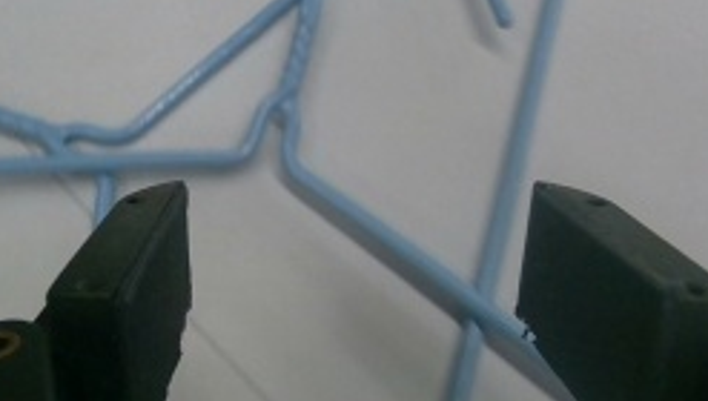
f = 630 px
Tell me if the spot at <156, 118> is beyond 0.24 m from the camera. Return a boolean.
false
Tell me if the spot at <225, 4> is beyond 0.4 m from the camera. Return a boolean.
false
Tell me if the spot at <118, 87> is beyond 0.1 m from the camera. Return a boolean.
true
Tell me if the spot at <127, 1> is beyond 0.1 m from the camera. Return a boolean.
true
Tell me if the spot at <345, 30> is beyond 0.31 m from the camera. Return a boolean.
false
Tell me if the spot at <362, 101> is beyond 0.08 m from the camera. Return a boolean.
true
